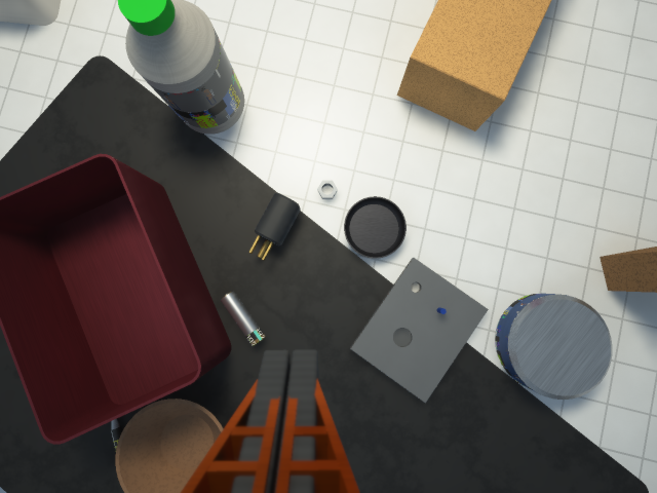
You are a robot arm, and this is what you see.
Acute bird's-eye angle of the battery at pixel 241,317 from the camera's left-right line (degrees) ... 54
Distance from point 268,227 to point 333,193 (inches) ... 2.7
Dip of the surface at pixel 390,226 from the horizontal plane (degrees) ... 0
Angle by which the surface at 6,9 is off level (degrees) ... 90
